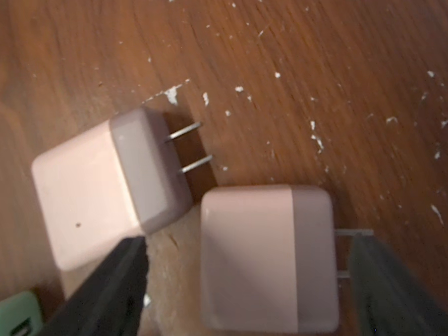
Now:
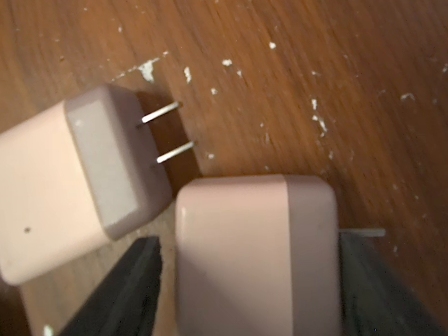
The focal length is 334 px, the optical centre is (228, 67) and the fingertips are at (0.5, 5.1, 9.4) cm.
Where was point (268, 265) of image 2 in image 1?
[276, 257]
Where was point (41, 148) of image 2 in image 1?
[91, 158]
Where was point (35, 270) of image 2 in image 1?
[83, 259]
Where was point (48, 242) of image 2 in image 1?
[94, 235]
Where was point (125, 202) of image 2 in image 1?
[157, 204]
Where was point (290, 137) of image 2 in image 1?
[292, 153]
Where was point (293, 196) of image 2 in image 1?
[297, 201]
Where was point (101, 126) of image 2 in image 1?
[139, 140]
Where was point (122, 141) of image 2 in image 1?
[155, 154]
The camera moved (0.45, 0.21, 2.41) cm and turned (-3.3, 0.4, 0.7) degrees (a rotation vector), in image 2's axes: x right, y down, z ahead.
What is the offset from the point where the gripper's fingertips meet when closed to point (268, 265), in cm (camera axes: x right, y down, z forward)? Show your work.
Match in image 1: (276, 257)
Lens distortion: small, but non-square pixels can throw off triangulation
Depth by eye ≈ 9.0 cm
Right of the camera ≈ 1.0 cm
Down from the camera ≈ 5.0 cm
From the fingertips = (right, down, depth) - fingertips = (1.0, 5.0, 9.0) - (0.5, 5.1, 9.4) = (0.5, -0.1, -0.4) cm
Between the fingers? yes
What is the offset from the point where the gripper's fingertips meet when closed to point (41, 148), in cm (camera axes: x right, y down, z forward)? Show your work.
Match in image 1: (91, 158)
Lens distortion: small
Without the rotation = (91, 158) rotated by (3.3, -0.4, -0.7) degrees = (91, 140)
Disparity in x = 91 - 41 = 50 px
Pixels from centre = 91 - 228 = -137 px
Depth = (focal length * move right - pixels from centre * move ahead) / disparity = (334 * 0.45 - (-137) * 2.41) / 50 = (150.3 - (-330.17)) / 50 = 480.47 / 50 = 9.6 cm
Right of the camera = (x - centre x) * depth / focal length = (41 - 228) * 9.6 / 334 = -5.4 cm
Down from the camera = (y - centre y) * depth / focal length = (148 - 67) * 9.6 / 334 = 2.3 cm
From the fingertips = (right, down, depth) - fingertips = (-5.4, 2.3, 9.6) - (0.5, 5.1, 9.4) = (-5.9, -2.8, 0.2) cm
Between the fingers? no
